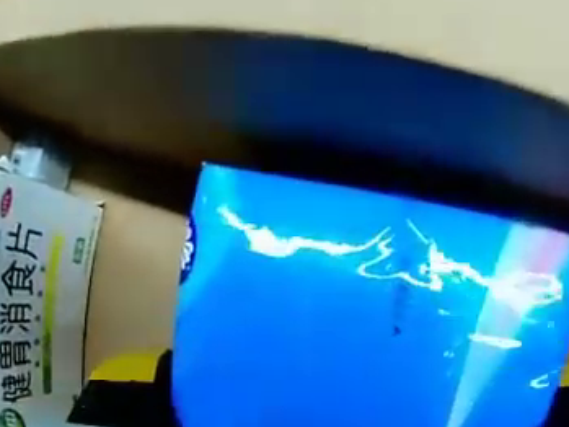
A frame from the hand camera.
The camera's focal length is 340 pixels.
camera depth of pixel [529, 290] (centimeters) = 5.7
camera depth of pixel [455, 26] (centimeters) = 4.4
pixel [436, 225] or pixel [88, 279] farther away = pixel [88, 279]
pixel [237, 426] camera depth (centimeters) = 6.6
